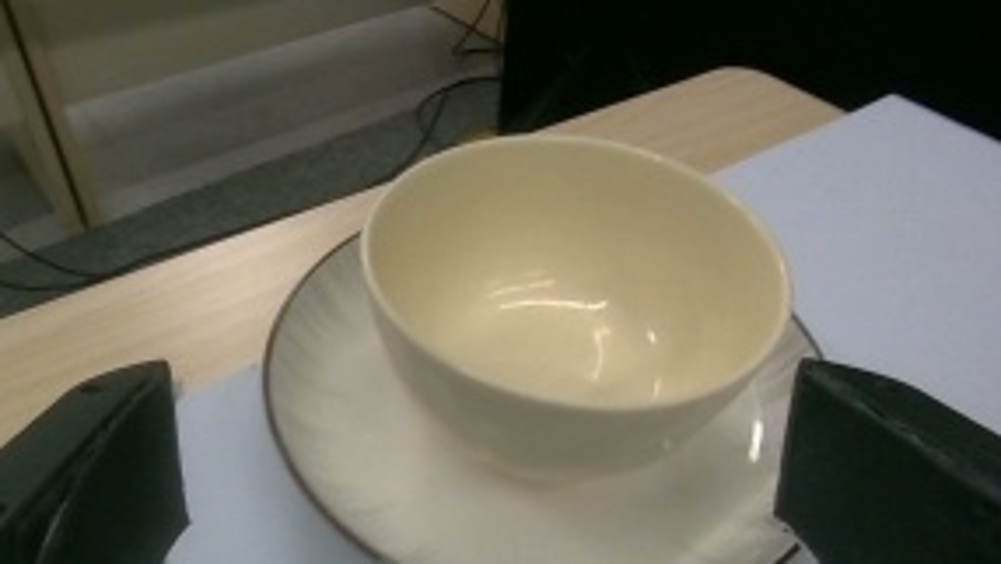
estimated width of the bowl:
109 millimeters
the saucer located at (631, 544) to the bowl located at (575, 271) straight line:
103 millimeters
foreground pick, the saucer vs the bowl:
the saucer
